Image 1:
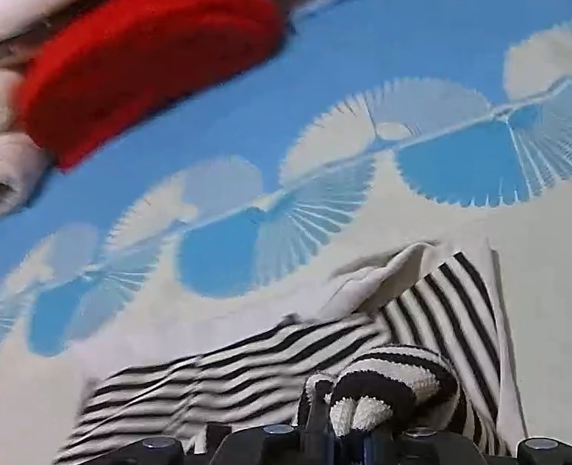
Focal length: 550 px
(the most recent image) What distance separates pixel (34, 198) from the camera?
About 118.3 centimetres.

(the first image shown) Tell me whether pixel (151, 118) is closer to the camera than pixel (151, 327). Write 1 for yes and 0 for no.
0

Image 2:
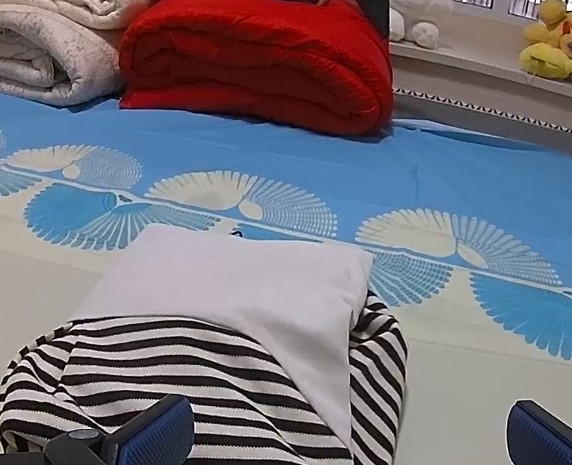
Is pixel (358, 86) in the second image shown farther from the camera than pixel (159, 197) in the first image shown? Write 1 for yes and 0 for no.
1

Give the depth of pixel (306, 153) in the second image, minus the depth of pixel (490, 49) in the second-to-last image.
28.1 centimetres.

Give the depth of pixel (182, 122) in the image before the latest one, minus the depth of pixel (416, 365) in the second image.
52.1 centimetres.

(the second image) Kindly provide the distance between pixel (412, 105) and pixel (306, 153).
About 49.0 centimetres.

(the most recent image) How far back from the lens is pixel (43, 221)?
About 71.0 centimetres.

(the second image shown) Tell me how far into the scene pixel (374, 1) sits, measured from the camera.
About 115.6 centimetres.

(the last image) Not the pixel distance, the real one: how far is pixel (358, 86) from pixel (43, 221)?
About 63.9 centimetres.

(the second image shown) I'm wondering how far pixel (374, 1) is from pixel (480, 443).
About 101.6 centimetres.

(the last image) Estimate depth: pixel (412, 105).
About 137.4 centimetres.

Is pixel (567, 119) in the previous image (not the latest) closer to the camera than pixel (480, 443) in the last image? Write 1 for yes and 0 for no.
0

